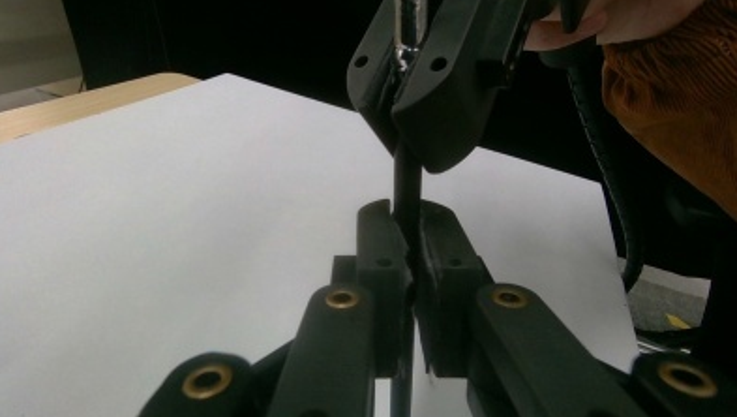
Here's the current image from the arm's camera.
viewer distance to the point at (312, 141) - 42 cm
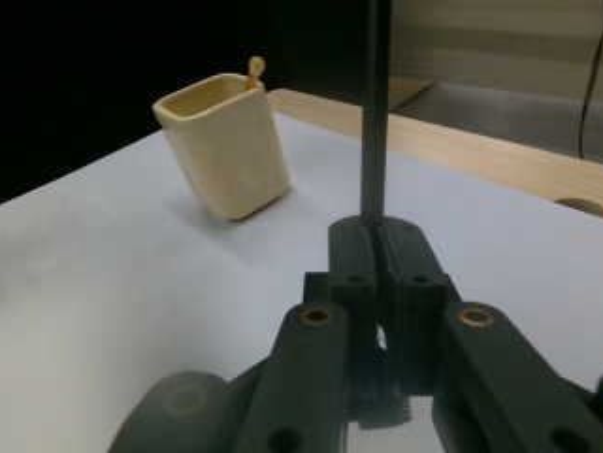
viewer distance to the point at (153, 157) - 56 cm
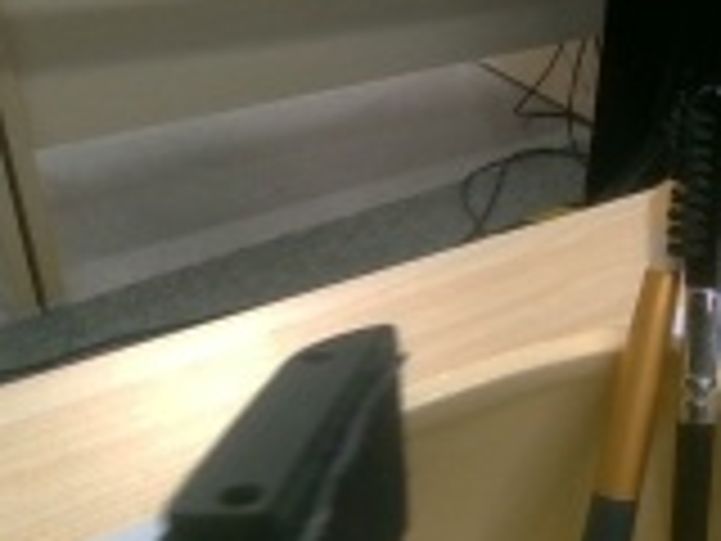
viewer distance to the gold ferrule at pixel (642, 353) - 14 cm
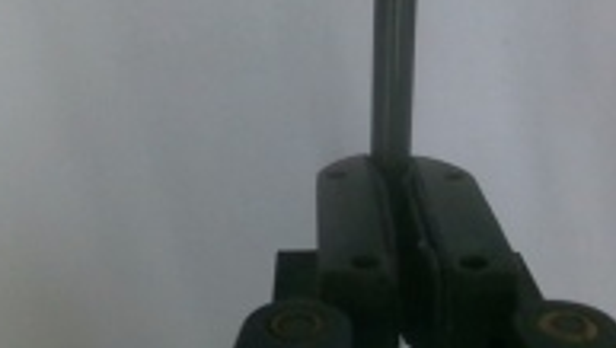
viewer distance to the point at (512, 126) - 17 cm
